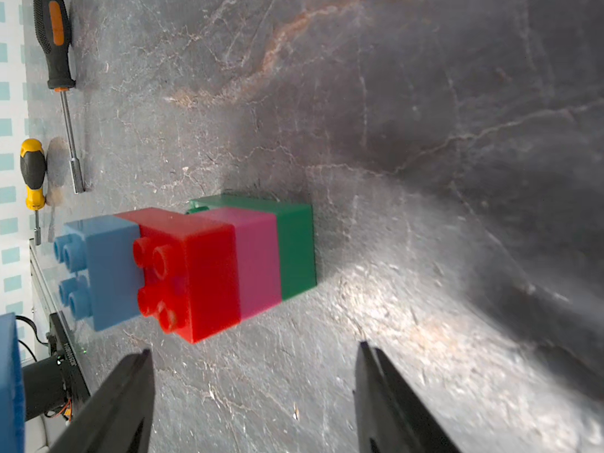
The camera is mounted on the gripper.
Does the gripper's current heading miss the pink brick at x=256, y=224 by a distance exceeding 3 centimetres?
no

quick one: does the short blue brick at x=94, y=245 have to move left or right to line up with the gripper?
right

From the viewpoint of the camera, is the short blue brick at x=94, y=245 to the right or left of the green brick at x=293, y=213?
left

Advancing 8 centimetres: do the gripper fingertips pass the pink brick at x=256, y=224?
yes

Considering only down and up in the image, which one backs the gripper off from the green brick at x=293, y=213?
down

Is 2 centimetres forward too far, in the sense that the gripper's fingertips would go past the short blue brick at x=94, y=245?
no

